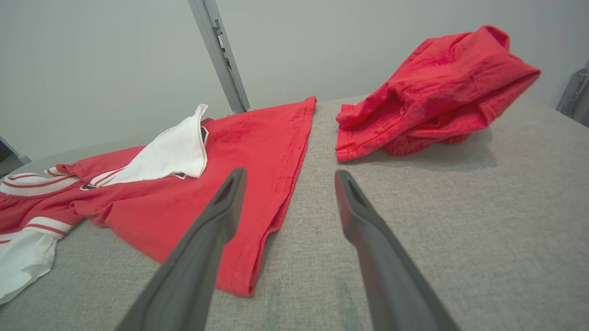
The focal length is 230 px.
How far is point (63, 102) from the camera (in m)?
0.743
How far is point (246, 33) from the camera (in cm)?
59.9
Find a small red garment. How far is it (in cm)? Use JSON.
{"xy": [459, 81], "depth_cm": 17.4}
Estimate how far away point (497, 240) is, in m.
0.160
